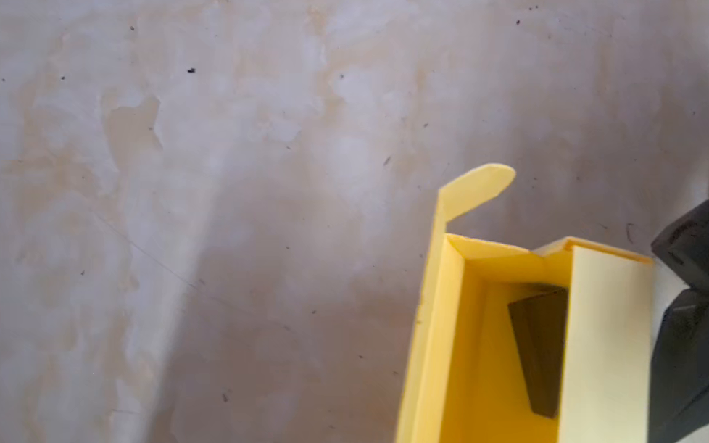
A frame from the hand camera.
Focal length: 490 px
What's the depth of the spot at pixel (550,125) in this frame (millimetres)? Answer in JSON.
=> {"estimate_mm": 308}
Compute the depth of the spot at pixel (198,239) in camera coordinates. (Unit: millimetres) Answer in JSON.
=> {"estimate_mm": 289}
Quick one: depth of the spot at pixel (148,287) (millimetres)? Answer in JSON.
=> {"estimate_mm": 284}
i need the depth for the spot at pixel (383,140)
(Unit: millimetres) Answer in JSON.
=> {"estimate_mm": 304}
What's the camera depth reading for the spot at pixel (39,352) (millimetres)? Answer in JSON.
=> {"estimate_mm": 276}
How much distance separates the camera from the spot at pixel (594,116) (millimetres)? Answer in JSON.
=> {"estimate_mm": 310}
